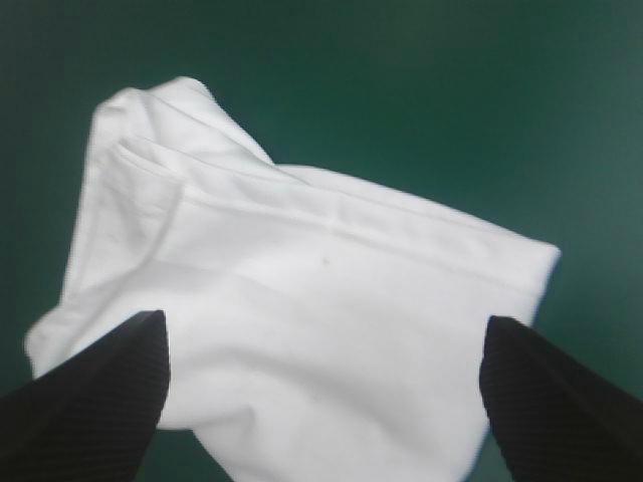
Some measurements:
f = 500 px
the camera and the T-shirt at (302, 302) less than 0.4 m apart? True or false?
True.

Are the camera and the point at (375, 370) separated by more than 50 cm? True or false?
False.

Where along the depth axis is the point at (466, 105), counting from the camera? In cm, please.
25.0 cm, roughly.

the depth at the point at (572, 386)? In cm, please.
The point at (572, 386) sits about 8.7 cm away.

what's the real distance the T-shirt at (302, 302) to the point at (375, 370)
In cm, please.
They're about 5.1 cm apart.

